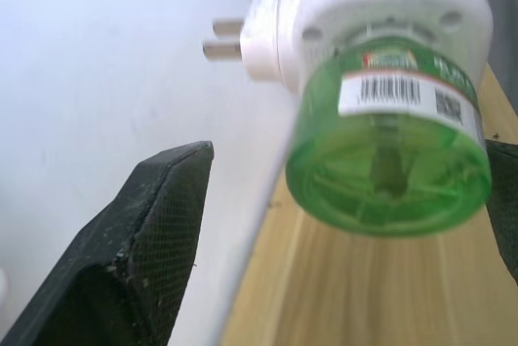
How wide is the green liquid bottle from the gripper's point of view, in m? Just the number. 0.041
